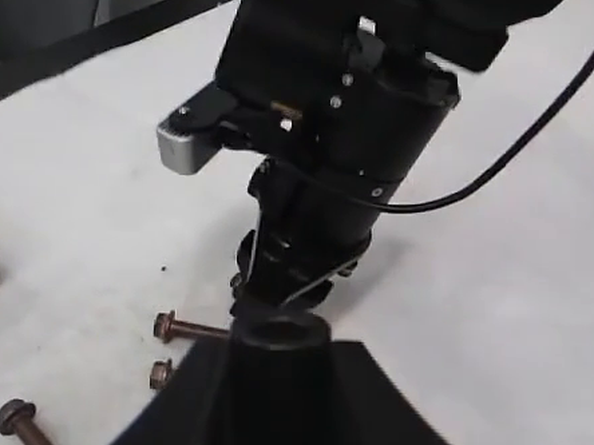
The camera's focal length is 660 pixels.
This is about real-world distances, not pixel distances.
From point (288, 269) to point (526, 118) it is 39.2 centimeters.
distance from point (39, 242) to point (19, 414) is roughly 14.3 centimeters
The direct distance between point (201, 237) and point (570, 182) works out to 30.9 centimeters.
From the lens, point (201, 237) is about 46.5 centimeters away.
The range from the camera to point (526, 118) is 62.7 centimeters.
